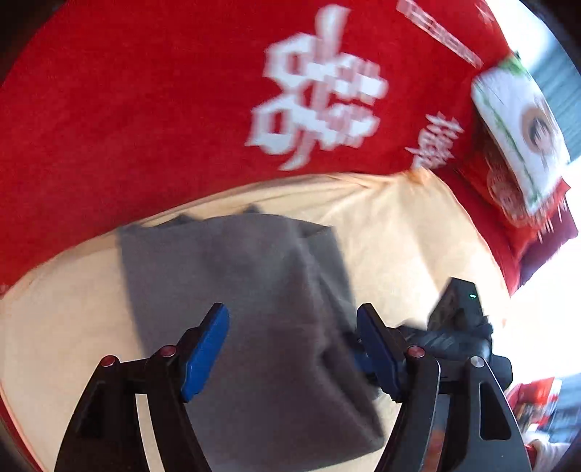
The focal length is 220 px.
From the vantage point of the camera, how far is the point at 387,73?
0.197m

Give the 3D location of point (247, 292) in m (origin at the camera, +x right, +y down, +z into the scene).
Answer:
(-0.042, 0.050, 0.236)

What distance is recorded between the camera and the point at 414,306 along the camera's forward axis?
27.4 cm

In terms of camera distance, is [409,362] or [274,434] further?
[274,434]

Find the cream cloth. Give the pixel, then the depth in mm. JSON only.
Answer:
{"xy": [399, 232], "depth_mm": 323}

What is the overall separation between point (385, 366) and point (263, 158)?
237mm

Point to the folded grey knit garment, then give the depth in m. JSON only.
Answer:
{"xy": [254, 309], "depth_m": 0.229}

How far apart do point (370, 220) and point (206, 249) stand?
232 millimetres

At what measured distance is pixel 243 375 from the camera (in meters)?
0.195

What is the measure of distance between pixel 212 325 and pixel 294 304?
0.144 meters

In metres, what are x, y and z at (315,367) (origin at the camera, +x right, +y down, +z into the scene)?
(0.029, 0.123, 0.204)

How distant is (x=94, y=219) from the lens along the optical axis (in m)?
0.190

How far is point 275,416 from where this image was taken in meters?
0.178

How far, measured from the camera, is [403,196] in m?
0.359

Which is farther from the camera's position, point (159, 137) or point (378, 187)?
point (378, 187)

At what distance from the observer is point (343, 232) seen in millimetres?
294

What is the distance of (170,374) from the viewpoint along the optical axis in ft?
0.197

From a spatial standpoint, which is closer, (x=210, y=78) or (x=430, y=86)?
(x=210, y=78)

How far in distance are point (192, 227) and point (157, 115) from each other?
13.6cm
